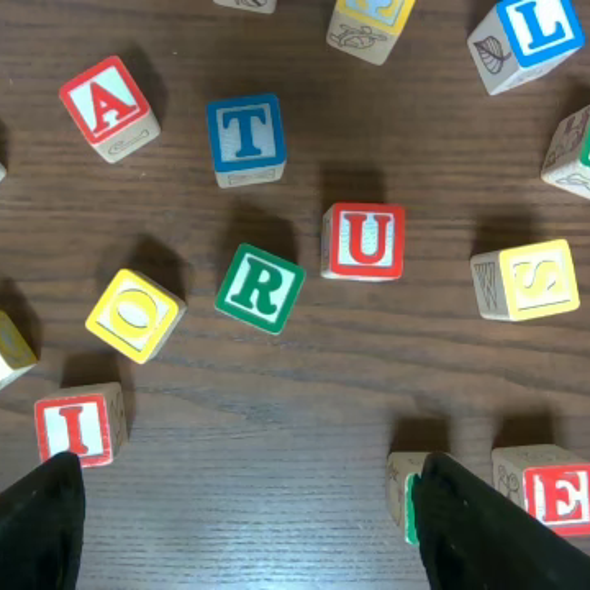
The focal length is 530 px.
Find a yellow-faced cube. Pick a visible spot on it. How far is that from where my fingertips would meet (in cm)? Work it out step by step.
Where the fingertips would meet: at (239, 484), depth ≈ 9.5 cm
Yellow-faced cube: at (136, 313), depth ≈ 21.9 cm
Forward = object depth − fingertip depth = 21.9 − 9.5 = 12.4 cm
Right of the fingertips ≈ -4.3 cm
Down from the fingertips ≈ -2.6 cm
Distance = √(forward² + right² + down²) = √(12.4² + (-4.3)² + (-2.6)²) = 13.4 cm
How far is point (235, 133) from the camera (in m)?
0.219
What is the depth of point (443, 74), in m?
0.250
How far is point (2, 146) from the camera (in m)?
0.250
